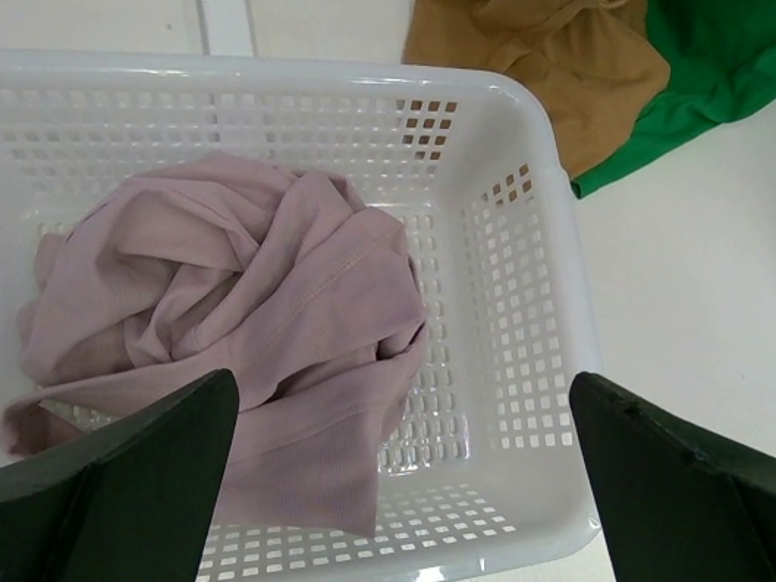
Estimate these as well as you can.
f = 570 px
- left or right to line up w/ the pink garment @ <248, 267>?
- left
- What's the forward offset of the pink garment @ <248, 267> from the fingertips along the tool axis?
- 5.2 in
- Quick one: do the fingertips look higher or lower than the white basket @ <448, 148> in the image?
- lower
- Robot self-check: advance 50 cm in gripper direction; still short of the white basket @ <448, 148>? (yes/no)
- no
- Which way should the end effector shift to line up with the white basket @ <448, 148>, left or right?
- right
